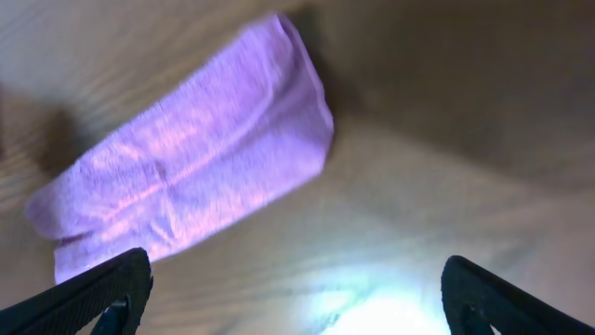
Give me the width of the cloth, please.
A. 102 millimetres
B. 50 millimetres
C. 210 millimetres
A

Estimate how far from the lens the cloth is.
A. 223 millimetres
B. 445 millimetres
A

